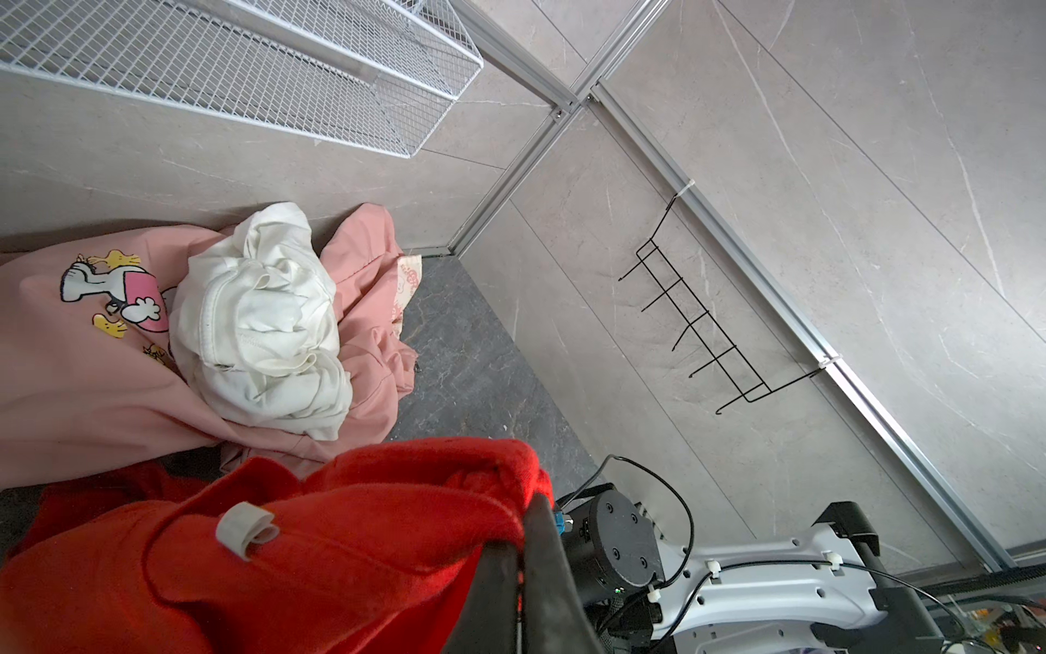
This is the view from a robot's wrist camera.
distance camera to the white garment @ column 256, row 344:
34.9 centimeters
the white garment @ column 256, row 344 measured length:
21.8 centimeters
